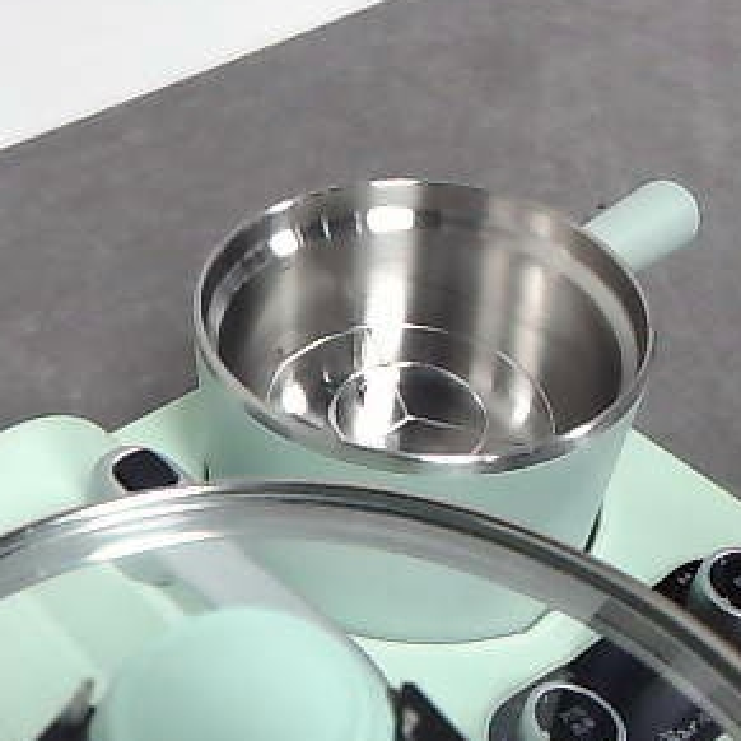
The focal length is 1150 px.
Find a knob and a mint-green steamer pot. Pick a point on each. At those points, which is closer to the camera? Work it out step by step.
Knob: at (571, 732), depth ≈ 35.4 cm
Mint-green steamer pot: at (436, 339), depth ≈ 46.2 cm
Depths: 35.4 < 46.2
Closer to the camera: knob
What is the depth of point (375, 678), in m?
0.118
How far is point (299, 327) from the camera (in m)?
0.449
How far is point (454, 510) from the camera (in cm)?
19.2
